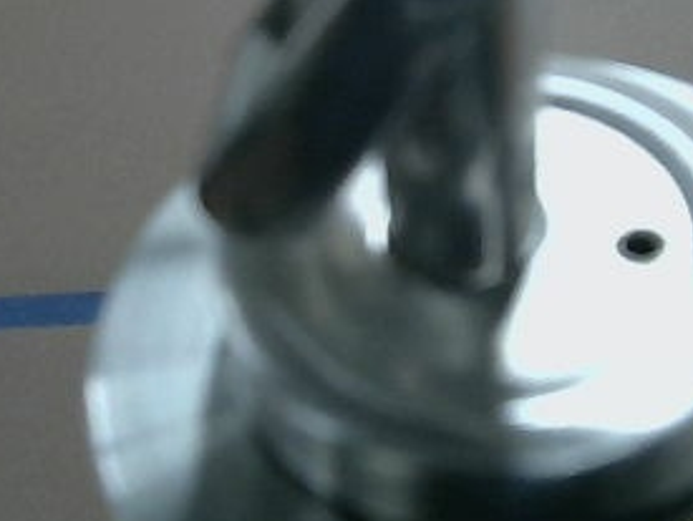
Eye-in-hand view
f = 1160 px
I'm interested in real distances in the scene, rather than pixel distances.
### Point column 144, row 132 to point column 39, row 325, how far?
2.8 in

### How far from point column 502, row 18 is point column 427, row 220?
1.1 in

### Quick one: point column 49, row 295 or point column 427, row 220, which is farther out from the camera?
point column 49, row 295

